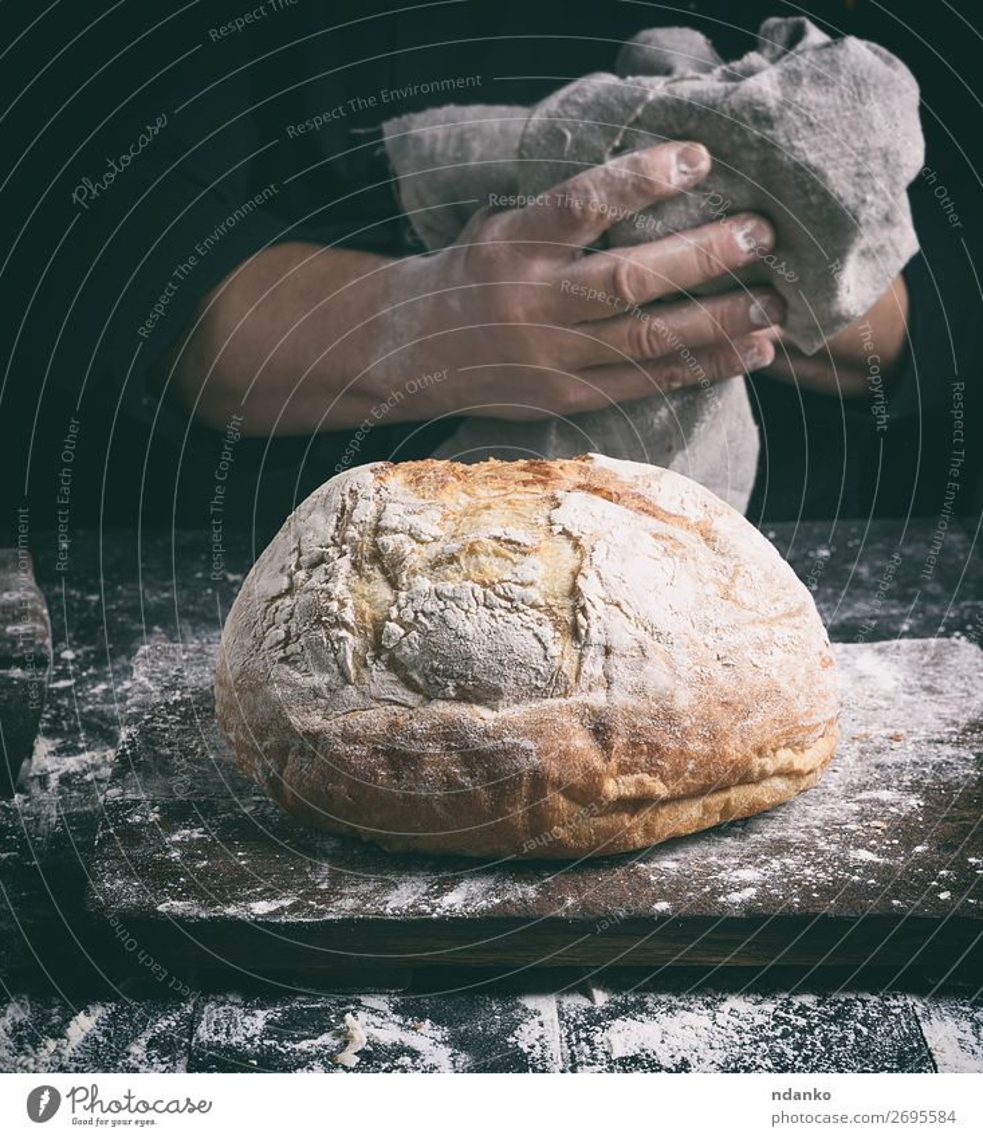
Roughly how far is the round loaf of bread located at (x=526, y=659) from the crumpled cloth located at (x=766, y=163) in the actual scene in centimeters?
27.4 cm
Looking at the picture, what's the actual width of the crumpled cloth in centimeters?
23.1 cm
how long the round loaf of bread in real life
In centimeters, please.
23.4 cm
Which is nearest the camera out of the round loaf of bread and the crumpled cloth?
the round loaf of bread
